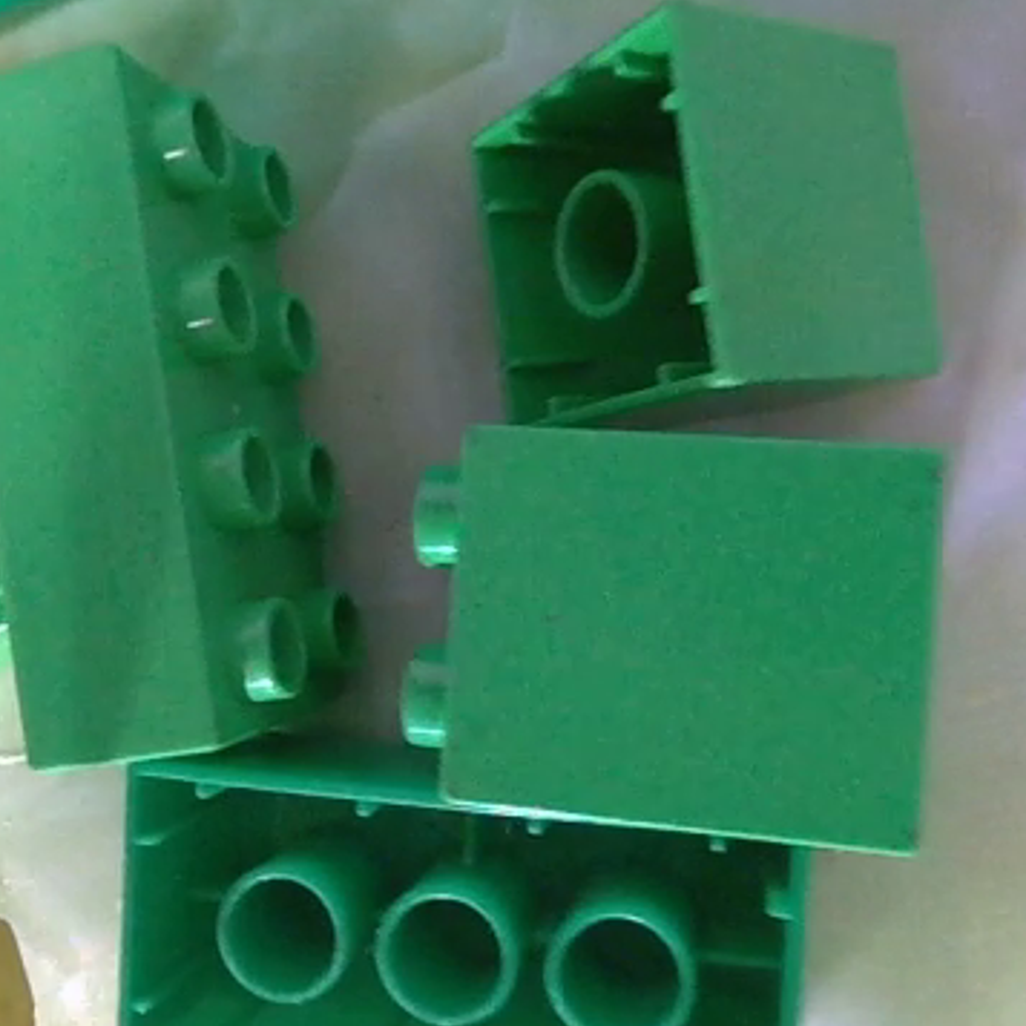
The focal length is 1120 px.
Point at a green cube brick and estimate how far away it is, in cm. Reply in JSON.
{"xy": [699, 205], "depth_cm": 8.9}
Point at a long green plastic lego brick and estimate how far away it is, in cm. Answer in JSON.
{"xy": [165, 492], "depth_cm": 9.8}
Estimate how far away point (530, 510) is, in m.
0.091
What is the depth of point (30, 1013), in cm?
9.6
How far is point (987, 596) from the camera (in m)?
0.114
